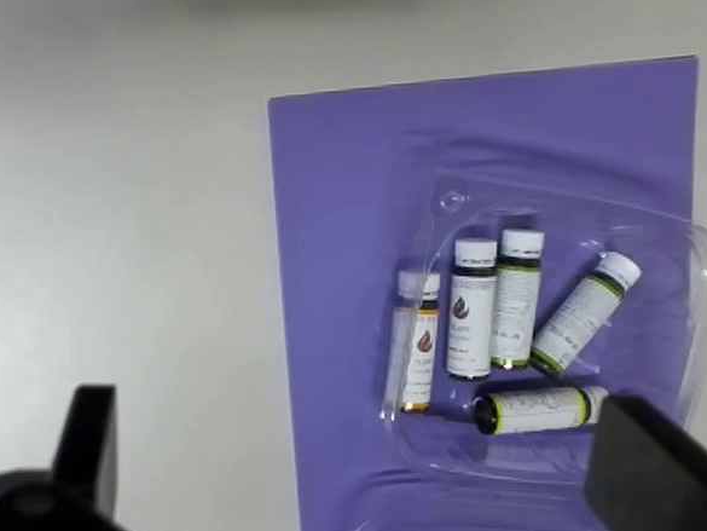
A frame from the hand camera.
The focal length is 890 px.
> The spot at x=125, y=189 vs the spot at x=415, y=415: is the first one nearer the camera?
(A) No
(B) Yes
(B)
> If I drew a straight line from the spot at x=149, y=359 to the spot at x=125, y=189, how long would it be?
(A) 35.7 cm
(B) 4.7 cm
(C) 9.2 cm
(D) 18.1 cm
(C)
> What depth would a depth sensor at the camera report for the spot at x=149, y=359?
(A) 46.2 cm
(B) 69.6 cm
(A)
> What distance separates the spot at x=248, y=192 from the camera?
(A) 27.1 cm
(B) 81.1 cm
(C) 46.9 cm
(C)
